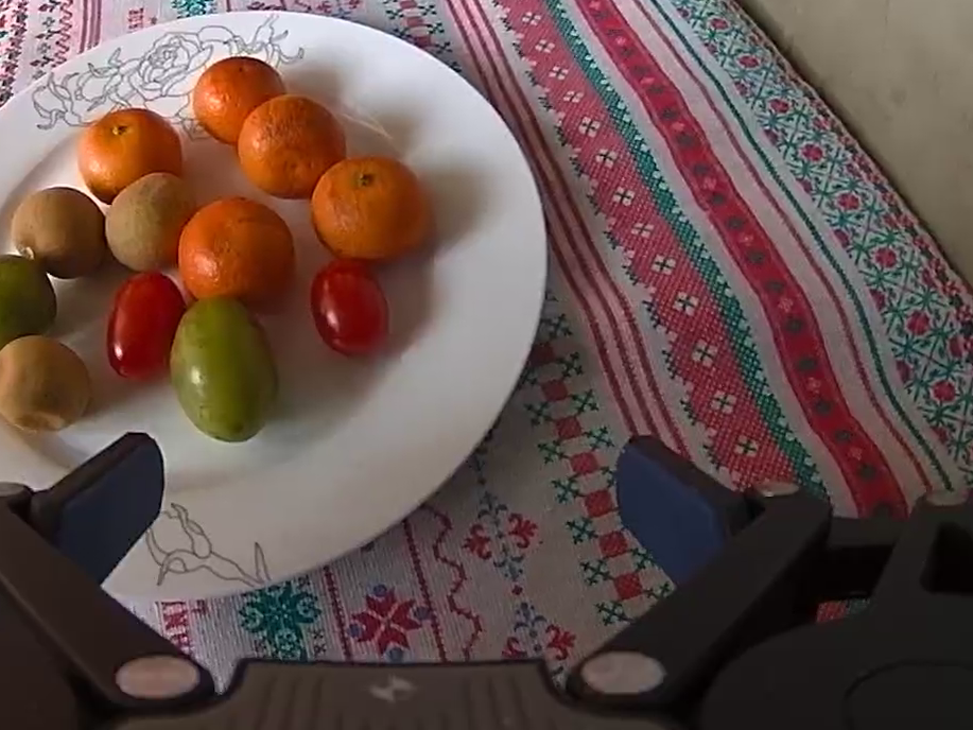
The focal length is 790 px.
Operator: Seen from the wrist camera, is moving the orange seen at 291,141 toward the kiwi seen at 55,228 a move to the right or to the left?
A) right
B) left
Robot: B) left
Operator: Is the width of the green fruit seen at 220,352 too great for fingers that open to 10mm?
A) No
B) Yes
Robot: B) Yes
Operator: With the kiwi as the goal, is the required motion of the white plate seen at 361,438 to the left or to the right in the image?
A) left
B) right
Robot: A) left
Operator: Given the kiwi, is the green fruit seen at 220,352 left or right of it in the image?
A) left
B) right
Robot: B) right
